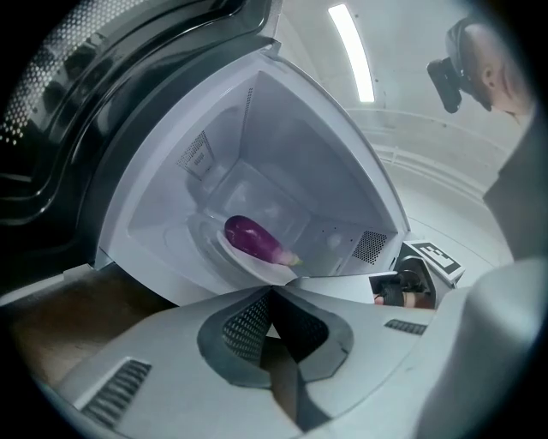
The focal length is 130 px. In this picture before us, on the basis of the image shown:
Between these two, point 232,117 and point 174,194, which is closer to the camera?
point 232,117

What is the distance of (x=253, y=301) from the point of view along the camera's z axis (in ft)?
0.256

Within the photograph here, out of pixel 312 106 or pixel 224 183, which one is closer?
pixel 312 106

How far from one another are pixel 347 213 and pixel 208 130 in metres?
0.260

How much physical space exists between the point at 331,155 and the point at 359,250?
0.566 feet

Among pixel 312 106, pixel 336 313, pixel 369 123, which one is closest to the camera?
pixel 336 313

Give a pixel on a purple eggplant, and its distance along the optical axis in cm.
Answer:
[253,238], 18.5 cm

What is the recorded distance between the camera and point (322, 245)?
285 millimetres

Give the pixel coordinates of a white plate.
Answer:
(267,266)

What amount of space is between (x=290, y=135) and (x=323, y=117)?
2.11 inches

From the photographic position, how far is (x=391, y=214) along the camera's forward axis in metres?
0.145

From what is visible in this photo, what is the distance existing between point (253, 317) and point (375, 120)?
293.4 cm

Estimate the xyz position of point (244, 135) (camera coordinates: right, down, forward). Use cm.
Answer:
(-5.1, -14.3, 19.5)

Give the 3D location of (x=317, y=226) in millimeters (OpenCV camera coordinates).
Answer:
(114, 19, 334)

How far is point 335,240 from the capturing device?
0.263 meters

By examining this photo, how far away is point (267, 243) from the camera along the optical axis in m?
0.199

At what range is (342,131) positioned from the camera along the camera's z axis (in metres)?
0.104

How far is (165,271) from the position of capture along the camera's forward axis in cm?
7.8

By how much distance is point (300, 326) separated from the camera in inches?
2.62
